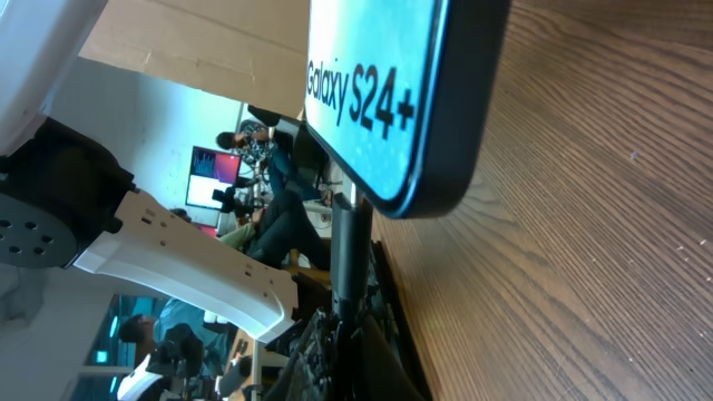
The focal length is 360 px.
larger camera distance the surface at [253, 91] or the surface at [554, 272] = surface at [253, 91]
larger camera distance the surface at [644, 84] or the connector at [348, 238] = surface at [644, 84]
larger camera distance the surface at [577, 143] or the surface at [143, 114] = surface at [143, 114]
